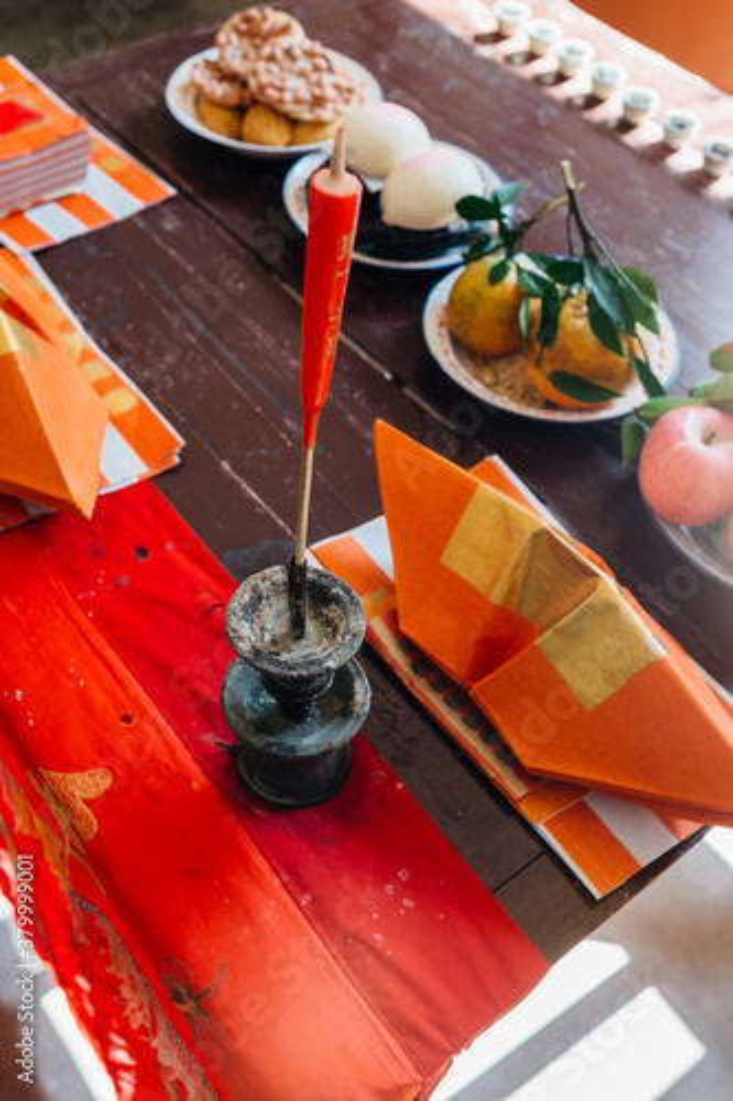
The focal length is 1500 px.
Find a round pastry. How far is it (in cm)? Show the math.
Pixel: (430, 188)
Opposite edges: (381, 214), (474, 164)
Apparent size = sqrt((474 - 381)**2 + (214 - 164)**2) = 106 px
Actual size ~ 7.4 cm
Depth = focal length * actual size / apparent size = 1500 * 7.4 / 106 = 104.7 cm
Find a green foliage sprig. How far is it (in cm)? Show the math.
Pixel: (566, 280)
Opposite edges: (491, 194), (663, 393)
Apparent size = sqrt((663 - 491)**2 + (393 - 194)**2) = 263 px
Actual size ~ 15.8 cm
Depth = focal length * actual size / apparent size = 1500 * 15.8 / 263 = 90.1 cm
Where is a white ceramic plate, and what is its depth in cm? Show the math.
Pixel: (573, 417)
Opposite edges: (428, 346), (668, 384)
Apparent size = sqrt((668 - 428)**2 + (384 - 346)**2) = 243 px
Actual size ~ 15.8 cm
Depth = focal length * actual size / apparent size = 1500 * 15.8 / 243 = 97.5 cm
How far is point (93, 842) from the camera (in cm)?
74.0
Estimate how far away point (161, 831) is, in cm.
74.6
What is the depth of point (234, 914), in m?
0.724
